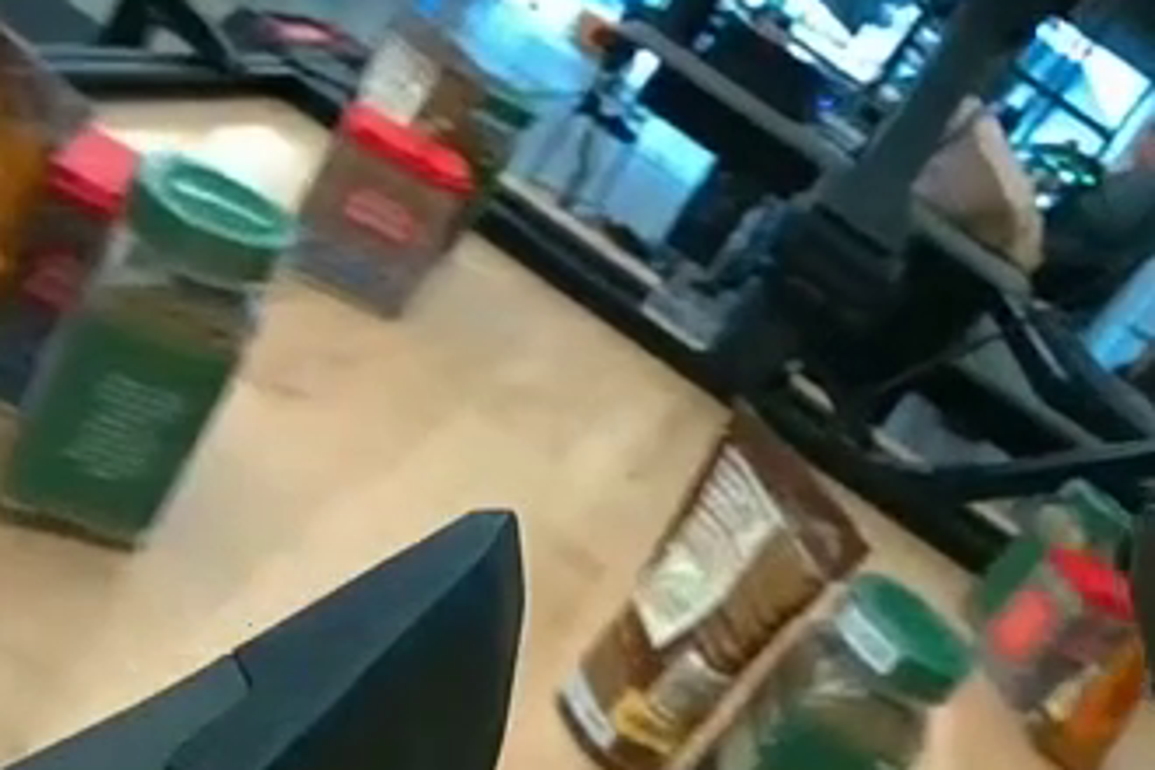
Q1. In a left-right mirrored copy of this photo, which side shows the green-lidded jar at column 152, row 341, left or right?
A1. right

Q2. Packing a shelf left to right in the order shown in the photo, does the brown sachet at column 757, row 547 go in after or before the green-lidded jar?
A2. after

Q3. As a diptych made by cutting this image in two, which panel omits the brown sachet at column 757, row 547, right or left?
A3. left

